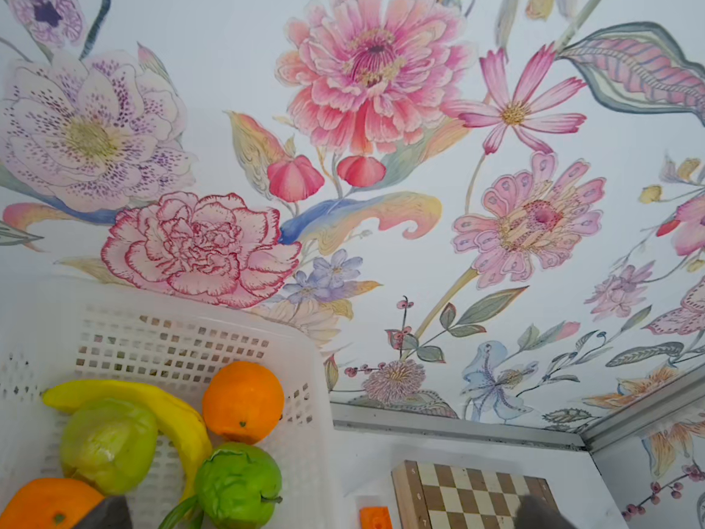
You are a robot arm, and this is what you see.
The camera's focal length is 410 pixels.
<question>Suppose a robot must pull the white basket at (x=79, y=330), not push it, so it lines up with the image centre. Which side of the white basket at (x=79, y=330) should the gripper hold, right or left?</question>
<answer>right</answer>
<question>If you had to nudge the banana at (x=180, y=423) out of the gripper's reach, which direction, right or left, in the camera frame would you nudge it?</question>
<answer>left</answer>
